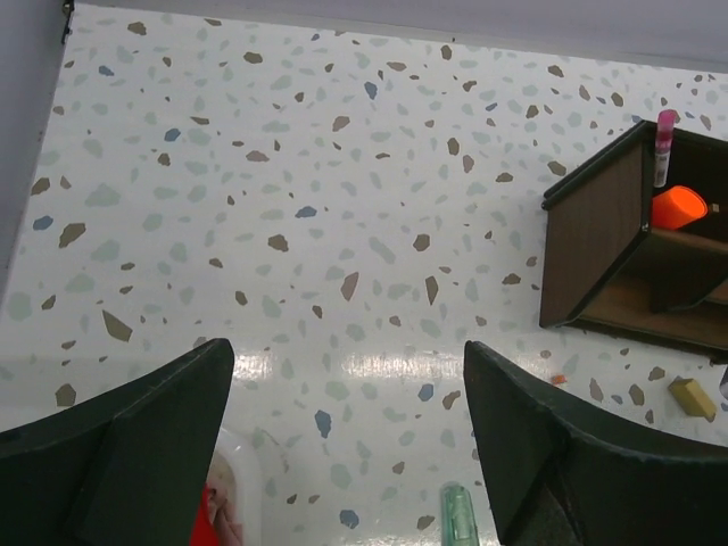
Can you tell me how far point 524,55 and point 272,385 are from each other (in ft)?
1.471

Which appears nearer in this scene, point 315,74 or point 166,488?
point 166,488

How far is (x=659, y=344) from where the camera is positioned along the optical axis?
1.376 feet

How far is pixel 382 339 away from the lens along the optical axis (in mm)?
383

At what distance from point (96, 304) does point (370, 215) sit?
24.4 cm

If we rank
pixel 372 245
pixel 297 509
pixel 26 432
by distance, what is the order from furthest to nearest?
pixel 372 245
pixel 297 509
pixel 26 432

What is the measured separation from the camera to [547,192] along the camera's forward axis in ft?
1.428

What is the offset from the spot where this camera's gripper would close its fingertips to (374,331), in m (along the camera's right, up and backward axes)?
(0.011, -0.023, -0.236)

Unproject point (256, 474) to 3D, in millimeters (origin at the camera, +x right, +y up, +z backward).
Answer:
(-64, -111, -247)

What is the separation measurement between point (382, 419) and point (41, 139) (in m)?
0.389

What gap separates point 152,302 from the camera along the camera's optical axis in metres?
0.365

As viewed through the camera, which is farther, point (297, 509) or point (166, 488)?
point (297, 509)

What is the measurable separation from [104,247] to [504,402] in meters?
0.374

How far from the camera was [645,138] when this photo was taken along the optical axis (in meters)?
0.313

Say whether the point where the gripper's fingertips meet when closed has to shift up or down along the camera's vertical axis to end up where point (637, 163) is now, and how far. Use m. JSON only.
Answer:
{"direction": "up", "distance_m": 0.106}

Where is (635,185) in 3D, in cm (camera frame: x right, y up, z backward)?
(18.7, 6.4, -31.2)

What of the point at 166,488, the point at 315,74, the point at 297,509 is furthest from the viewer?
the point at 315,74

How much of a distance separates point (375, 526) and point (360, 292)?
186mm

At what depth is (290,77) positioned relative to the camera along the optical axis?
17.59 inches

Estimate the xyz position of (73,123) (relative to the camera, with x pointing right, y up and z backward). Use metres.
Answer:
(-0.272, 0.140, -0.400)

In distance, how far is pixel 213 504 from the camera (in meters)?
0.236

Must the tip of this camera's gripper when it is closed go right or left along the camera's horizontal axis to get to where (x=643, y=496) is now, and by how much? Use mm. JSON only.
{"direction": "right", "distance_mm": 41}

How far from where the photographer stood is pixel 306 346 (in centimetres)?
37.2

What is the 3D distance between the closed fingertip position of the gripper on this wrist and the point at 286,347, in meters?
0.233

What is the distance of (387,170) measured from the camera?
432 millimetres

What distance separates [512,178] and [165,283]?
13.51 inches
